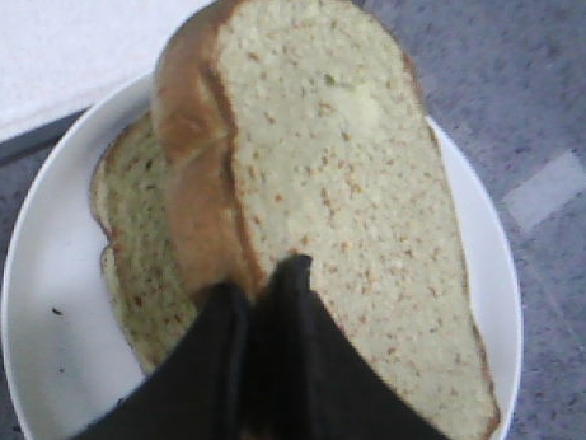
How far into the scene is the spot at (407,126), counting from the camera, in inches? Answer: 7.0 in
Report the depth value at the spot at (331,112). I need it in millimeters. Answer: 151 mm
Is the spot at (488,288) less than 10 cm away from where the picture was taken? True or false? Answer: false
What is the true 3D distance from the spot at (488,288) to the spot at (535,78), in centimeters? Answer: 11.9 cm
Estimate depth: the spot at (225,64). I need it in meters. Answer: 0.127 m
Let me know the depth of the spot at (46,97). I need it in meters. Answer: 0.209 m
